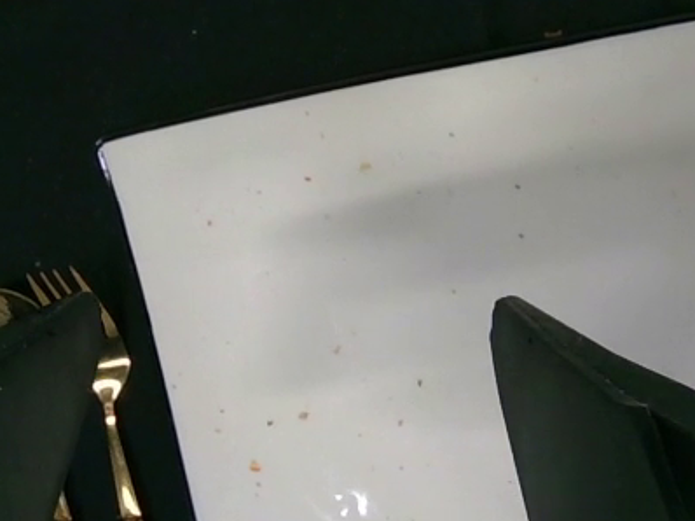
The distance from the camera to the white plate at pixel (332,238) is 23.6cm.
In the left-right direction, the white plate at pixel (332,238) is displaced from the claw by 1.0cm right.
